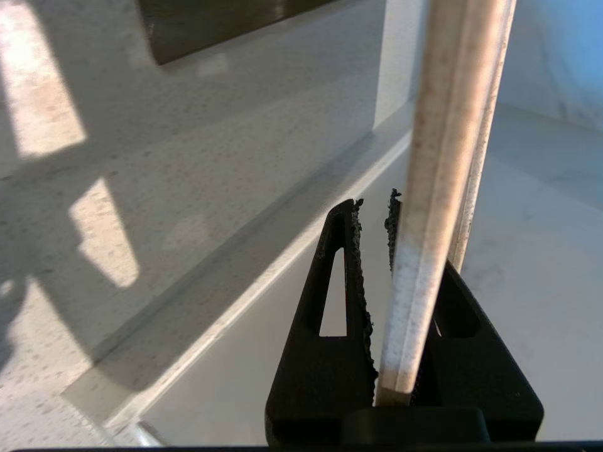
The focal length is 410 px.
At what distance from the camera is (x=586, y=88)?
519 millimetres

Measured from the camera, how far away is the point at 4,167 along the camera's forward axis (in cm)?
19.2

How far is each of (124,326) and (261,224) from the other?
0.476 ft

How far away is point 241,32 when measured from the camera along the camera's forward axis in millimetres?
279

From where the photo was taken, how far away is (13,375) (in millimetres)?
233

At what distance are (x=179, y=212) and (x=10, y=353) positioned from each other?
0.122 m

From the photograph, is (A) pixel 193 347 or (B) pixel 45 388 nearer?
(B) pixel 45 388

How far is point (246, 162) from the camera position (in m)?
0.335

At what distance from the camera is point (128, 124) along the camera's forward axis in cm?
23.5

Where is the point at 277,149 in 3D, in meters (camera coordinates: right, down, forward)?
(-0.021, -0.069, 0.365)

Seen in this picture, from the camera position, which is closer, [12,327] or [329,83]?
[12,327]

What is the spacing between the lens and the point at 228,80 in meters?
0.286

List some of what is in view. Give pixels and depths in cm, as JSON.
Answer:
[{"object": "blurred countertop", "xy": [46, 188], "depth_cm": 21.1}]

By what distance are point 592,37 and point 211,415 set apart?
0.605 metres

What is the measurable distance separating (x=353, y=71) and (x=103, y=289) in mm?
306

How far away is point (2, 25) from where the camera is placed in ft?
0.567

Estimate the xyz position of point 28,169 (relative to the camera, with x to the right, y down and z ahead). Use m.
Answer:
(-0.127, -0.026, 0.200)

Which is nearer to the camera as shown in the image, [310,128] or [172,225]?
[172,225]
